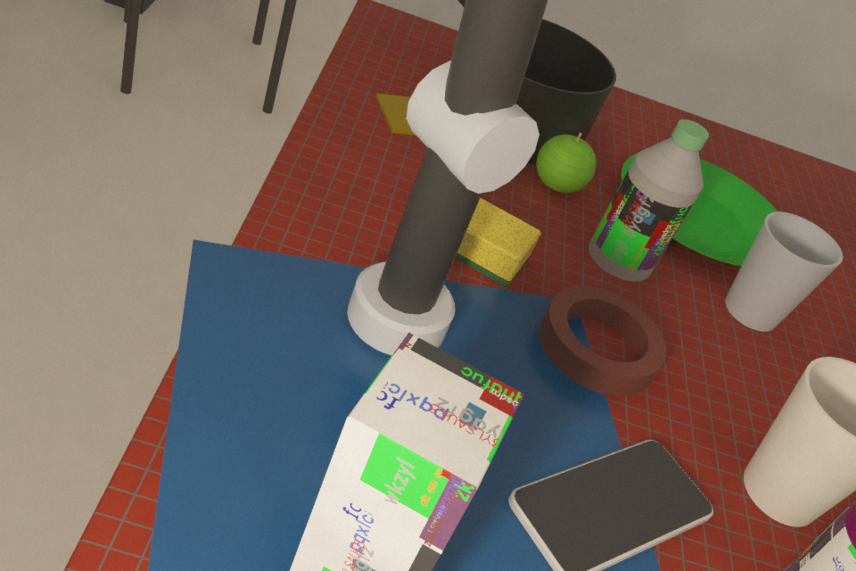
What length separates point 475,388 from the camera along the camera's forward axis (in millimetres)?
444

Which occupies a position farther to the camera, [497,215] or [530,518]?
[497,215]

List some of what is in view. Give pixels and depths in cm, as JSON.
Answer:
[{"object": "cup", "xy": [781, 270], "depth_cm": 85.1}, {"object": "phone", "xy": [610, 508], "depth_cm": 66.6}]

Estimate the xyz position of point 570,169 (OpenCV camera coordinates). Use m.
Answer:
(0.147, -0.119, 0.946)

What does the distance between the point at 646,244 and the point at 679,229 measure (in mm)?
142

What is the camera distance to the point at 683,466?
0.734 metres

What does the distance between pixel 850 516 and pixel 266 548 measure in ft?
1.229

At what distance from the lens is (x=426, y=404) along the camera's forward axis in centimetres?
42.7

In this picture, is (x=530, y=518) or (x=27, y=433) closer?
(x=530, y=518)

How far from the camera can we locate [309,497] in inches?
23.87

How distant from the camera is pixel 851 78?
263.3 cm

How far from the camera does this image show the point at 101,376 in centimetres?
174.1

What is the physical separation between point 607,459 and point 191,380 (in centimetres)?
31.7

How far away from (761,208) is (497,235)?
0.398 meters

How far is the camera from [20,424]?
5.295 ft

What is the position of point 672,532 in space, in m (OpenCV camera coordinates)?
(0.178, 0.180, 0.668)

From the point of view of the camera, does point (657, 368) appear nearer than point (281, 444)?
No

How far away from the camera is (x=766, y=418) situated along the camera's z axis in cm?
80.9
